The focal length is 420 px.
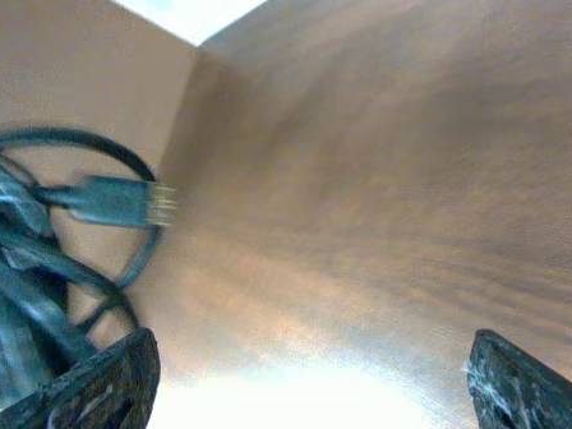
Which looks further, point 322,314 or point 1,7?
point 1,7

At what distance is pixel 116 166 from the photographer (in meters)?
0.89

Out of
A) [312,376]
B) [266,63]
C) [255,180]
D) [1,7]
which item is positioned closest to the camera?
[312,376]

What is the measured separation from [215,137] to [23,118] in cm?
37.6

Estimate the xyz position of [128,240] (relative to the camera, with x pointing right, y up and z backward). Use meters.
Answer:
(-0.339, -0.056, -0.924)

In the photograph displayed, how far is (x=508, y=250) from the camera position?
25.4 centimetres

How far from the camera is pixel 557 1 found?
27.2 centimetres

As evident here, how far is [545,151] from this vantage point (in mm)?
252

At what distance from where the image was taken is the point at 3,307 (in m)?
0.20

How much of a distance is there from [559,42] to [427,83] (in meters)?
0.11

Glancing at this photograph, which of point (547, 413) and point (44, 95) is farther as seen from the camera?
point (44, 95)

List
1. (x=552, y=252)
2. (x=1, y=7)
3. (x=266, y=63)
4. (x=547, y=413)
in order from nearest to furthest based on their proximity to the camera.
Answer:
(x=547, y=413) → (x=552, y=252) → (x=266, y=63) → (x=1, y=7)

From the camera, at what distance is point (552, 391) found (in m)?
0.06

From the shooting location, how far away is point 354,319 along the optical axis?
347 mm

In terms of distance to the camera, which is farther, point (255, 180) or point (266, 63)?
point (266, 63)

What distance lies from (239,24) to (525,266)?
70.7 cm

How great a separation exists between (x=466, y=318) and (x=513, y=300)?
3.4 cm

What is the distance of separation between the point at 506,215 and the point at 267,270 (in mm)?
276

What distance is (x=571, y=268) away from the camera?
0.22m

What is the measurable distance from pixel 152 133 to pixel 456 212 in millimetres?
773

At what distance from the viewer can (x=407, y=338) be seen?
0.978ft

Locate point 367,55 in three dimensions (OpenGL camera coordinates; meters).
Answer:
(0.087, 0.170, -0.434)

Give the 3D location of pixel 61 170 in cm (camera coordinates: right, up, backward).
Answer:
(-43.6, 8.7, -83.9)
